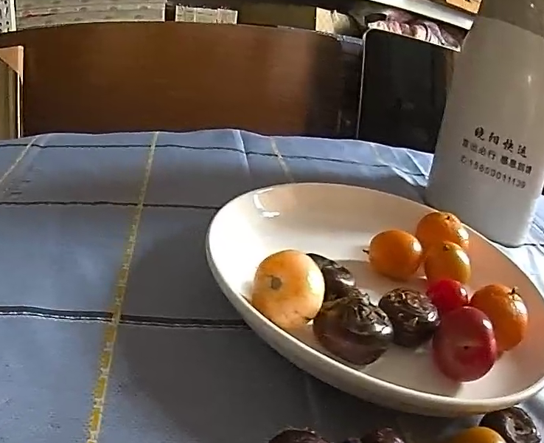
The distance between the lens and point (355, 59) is 47 inches.
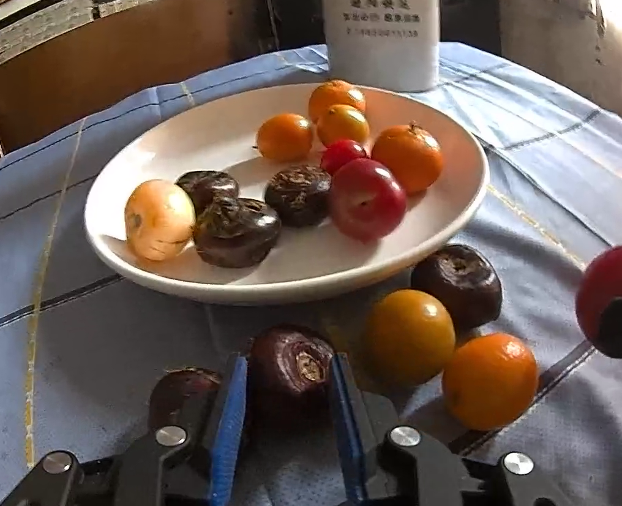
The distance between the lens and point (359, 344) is 6 inches.
